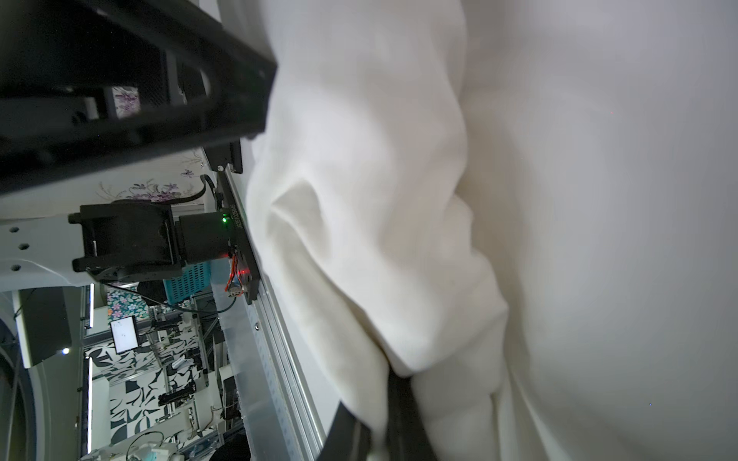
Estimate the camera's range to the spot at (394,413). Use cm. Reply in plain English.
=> Looking through the camera, the spot at (394,413) is about 6.9 centimetres away.
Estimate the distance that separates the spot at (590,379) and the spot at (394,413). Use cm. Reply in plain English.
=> Going straight from the spot at (590,379) to the spot at (394,413) covers 4.9 centimetres.
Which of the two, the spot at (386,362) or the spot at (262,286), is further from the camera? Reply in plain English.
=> Between the spot at (386,362) and the spot at (262,286), the greater distance from the camera belongs to the spot at (262,286).
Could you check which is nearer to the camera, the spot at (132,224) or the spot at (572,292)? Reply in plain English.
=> Looking at the spot at (132,224) and the spot at (572,292), the camera sits closer to the spot at (572,292).
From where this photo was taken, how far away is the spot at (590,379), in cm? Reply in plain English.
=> Along the camera's viewing axis, the spot at (590,379) is 6.3 centimetres out.
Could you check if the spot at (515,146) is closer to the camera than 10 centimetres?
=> Yes.
